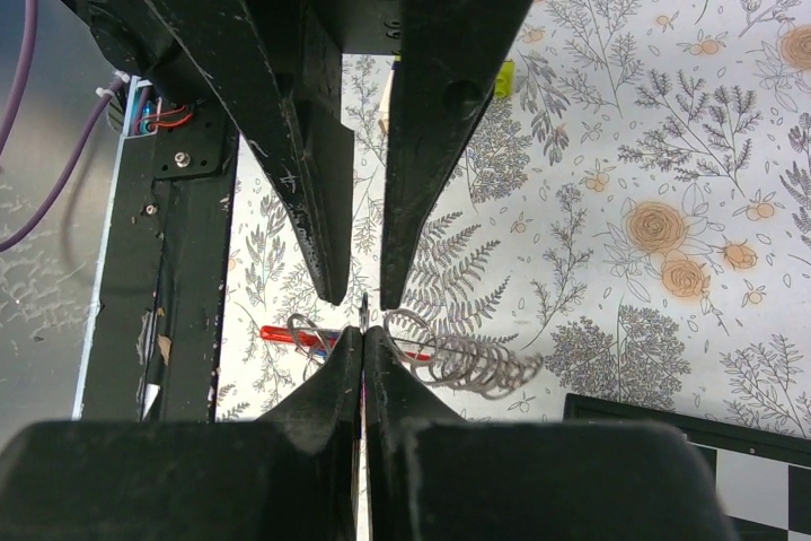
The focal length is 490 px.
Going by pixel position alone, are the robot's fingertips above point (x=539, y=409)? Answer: Yes.
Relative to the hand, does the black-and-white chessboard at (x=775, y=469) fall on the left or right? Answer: From what I can see, right.
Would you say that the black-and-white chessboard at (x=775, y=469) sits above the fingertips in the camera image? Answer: No.
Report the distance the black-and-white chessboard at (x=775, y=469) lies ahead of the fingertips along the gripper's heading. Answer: Still 0.4 inches.
